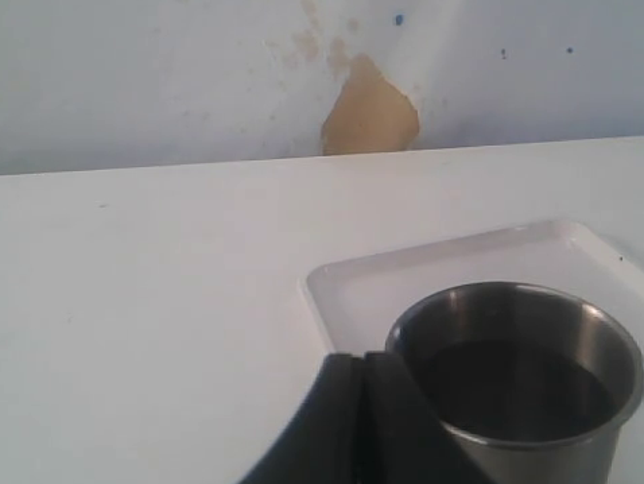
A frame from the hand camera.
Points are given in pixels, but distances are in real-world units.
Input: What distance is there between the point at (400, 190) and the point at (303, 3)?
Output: approx. 21.9 cm
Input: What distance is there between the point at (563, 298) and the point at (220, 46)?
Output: approx. 53.0 cm
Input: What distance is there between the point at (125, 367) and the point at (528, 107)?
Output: approx. 52.7 cm
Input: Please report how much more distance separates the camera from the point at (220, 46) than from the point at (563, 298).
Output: approx. 43.8 cm
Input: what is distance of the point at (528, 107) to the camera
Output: approx. 73.7 cm
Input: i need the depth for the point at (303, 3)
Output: approx. 66.8 cm
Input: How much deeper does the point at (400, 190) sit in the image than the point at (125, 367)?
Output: approx. 20.5 cm
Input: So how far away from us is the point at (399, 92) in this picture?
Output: approx. 72.1 cm
